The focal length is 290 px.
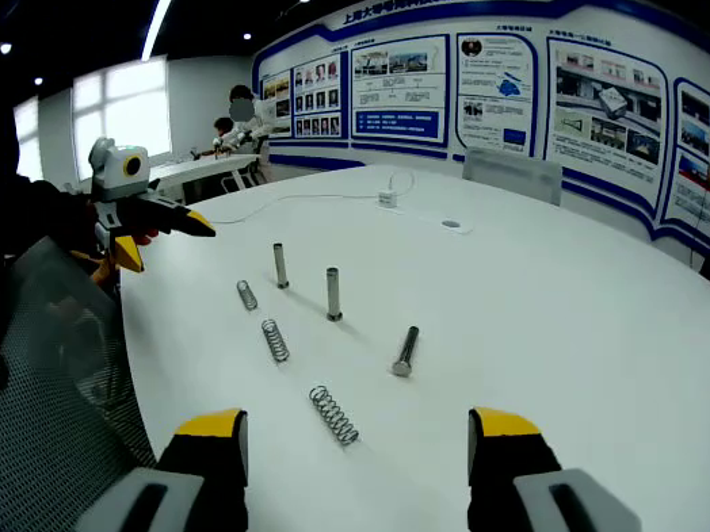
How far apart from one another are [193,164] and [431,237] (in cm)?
249.9

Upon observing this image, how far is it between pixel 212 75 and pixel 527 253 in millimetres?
4920

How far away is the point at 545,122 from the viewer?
4.963 ft

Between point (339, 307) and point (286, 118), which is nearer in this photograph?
point (339, 307)

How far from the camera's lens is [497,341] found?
26.6 centimetres

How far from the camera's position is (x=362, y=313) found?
315mm

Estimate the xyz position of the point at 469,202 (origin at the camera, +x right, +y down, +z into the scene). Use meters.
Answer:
(0.326, -0.185, 0.758)

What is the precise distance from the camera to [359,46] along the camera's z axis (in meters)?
2.324

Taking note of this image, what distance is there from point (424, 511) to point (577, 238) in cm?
70.5

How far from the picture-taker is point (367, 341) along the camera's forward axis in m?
0.275

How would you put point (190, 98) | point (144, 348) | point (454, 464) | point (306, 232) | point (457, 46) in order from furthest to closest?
point (190, 98) → point (457, 46) → point (306, 232) → point (144, 348) → point (454, 464)

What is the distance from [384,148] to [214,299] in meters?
2.664

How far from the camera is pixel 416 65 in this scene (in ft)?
6.629

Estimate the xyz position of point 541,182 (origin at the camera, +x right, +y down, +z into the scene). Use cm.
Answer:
(75.0, -34.9, 94.3)

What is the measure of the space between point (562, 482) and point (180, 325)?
14.09 inches

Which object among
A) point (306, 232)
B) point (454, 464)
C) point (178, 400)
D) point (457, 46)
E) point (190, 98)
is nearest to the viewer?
point (454, 464)

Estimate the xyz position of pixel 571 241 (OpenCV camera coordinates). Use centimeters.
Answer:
(50.7, -6.3, 53.0)

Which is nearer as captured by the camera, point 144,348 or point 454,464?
point 454,464

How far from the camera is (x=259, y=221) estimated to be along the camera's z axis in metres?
0.604

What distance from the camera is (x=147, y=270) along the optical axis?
1.359ft

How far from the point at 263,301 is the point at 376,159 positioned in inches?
107.12

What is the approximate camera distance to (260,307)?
12.79 inches

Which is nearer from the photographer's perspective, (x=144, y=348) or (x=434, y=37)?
(x=144, y=348)
